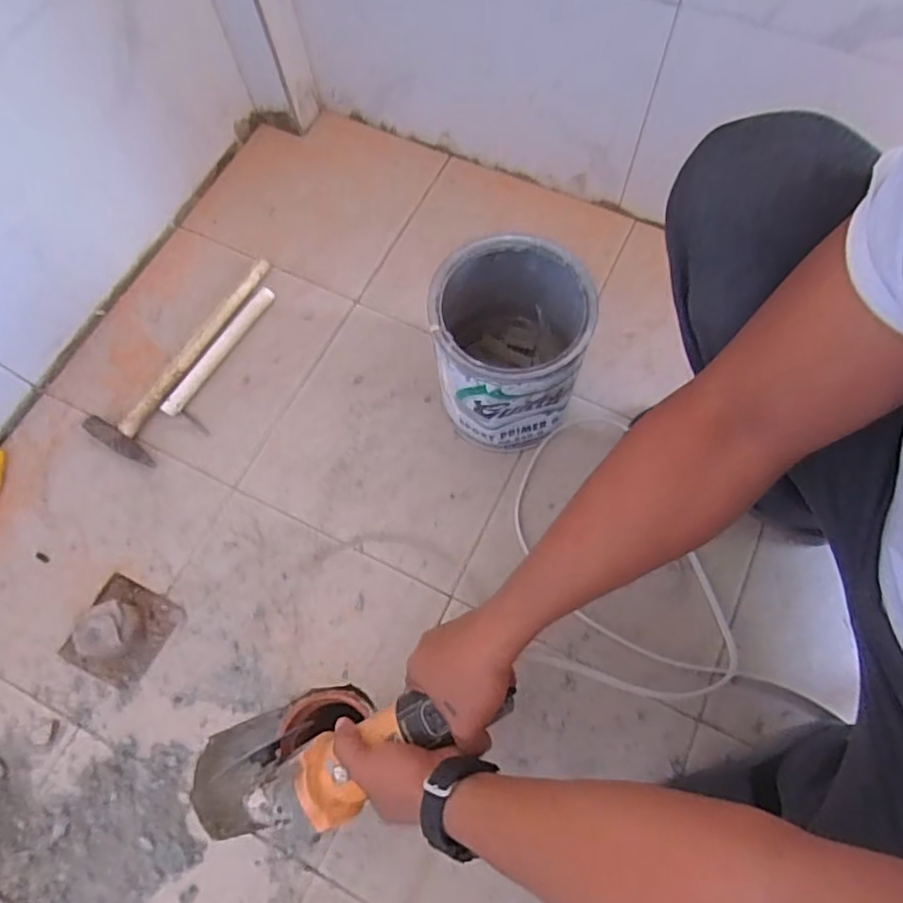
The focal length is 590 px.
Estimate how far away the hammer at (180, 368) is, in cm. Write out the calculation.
Edge pixels: (88, 433), (270, 266)
Actual span across the line of sight ~ 32.5 cm
Span in pixels = sqrt((270 - 88)**2 + (433 - 266)**2) = 247 px
Distance from the camera = focal length * actual span / span in pixels = 590 * 32.5 / 247 = 77.6 cm
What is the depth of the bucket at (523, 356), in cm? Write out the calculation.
Edge pixels: (512, 234), (512, 451)
Actual span across the line of sight ~ 24.4 cm
Span in pixels = 451 - 234 = 217 px
Distance from the camera = focal length * actual span / span in pixels = 590 * 24.4 / 217 = 66.3 cm
